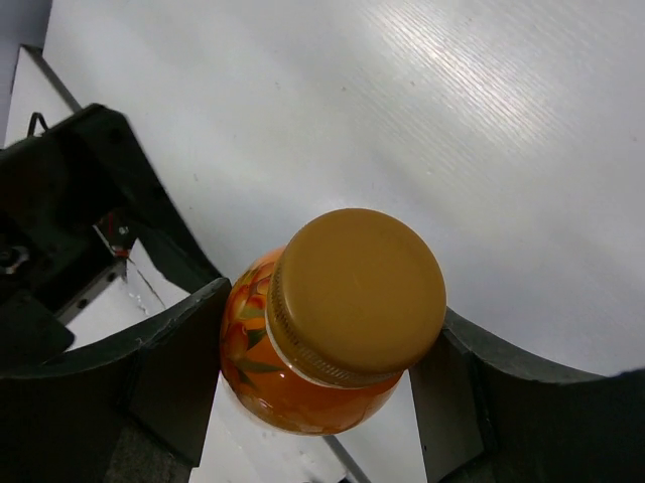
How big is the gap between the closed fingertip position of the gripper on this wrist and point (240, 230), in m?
0.319

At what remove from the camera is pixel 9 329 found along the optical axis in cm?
17.7

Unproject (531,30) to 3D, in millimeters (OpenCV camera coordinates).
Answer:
(137, -143, 269)

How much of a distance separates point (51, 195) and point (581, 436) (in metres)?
0.209

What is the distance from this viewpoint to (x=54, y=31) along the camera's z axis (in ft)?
1.954

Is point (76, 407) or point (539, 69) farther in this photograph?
point (539, 69)

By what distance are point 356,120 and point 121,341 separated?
0.987ft

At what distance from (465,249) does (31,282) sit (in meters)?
0.283

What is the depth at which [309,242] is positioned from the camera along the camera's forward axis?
0.090m

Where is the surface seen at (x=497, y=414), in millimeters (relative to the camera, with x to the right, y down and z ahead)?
(26, 28, 62)

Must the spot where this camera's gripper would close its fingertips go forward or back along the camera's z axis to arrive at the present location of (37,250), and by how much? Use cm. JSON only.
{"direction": "forward", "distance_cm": 3.3}

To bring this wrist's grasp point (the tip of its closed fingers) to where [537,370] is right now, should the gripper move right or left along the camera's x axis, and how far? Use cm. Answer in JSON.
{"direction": "right", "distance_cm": 4.1}

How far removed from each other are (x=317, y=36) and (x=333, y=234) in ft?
1.059

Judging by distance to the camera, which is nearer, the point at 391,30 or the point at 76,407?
the point at 76,407

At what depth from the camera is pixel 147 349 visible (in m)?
0.083

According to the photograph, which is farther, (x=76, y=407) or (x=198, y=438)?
(x=198, y=438)

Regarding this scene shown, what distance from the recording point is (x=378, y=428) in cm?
39.4

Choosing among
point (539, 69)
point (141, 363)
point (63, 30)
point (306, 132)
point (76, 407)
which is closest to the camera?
point (76, 407)

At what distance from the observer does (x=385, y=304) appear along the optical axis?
0.286 ft

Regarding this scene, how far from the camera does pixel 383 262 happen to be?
0.092 metres

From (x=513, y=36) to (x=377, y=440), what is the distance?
37.6cm

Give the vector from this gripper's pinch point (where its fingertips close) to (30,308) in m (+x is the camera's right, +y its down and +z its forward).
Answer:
(-0.135, 0.014, 0.034)

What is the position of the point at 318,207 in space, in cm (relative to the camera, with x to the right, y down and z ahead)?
(-1.2, -3.0, 38.8)

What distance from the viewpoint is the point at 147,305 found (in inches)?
22.75

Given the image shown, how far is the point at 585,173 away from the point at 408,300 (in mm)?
242

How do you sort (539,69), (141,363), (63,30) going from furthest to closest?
(63,30)
(539,69)
(141,363)

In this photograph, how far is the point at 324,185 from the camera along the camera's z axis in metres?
0.381
